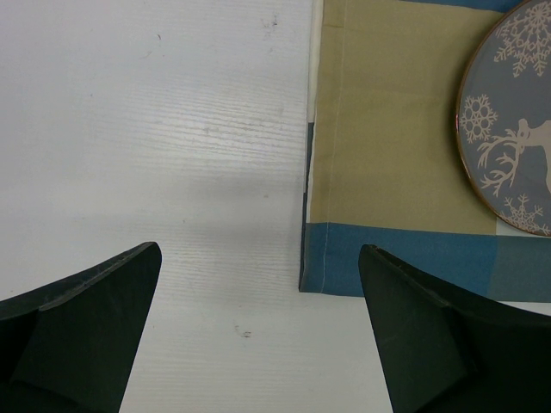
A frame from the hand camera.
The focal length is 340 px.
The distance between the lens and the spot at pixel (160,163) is 0.285 m.
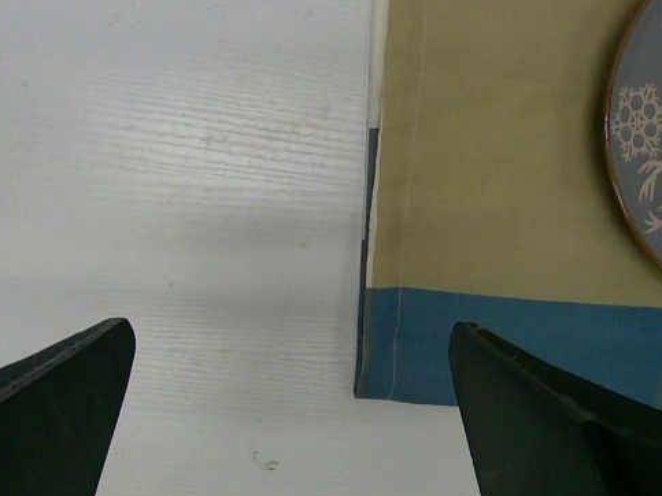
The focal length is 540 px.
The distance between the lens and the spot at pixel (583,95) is 0.302 m.
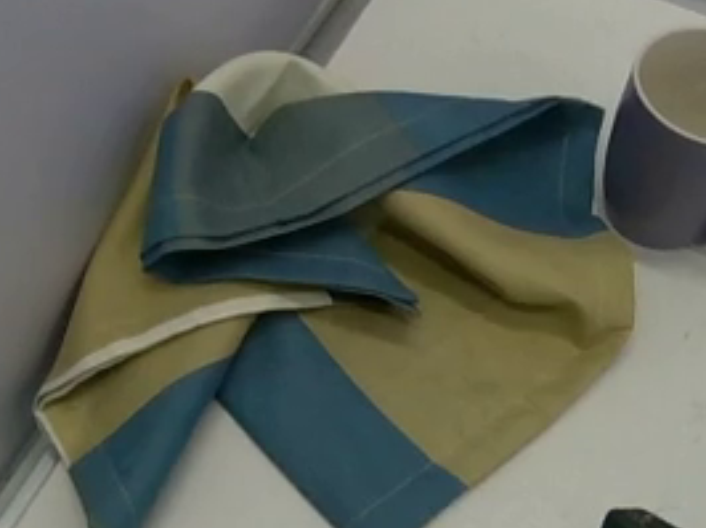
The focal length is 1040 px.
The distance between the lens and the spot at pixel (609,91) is 0.655 m.
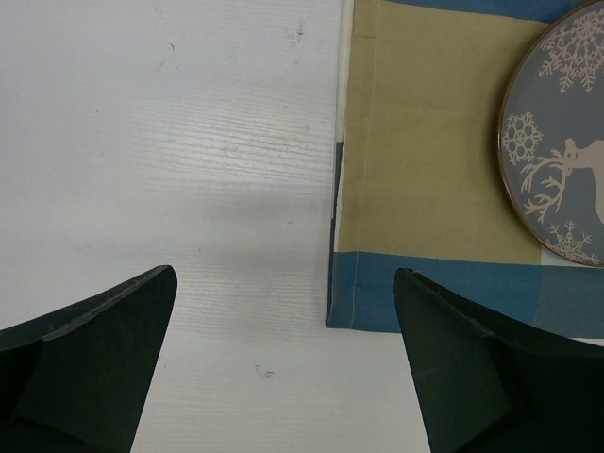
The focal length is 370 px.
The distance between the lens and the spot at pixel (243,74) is 0.277 m.
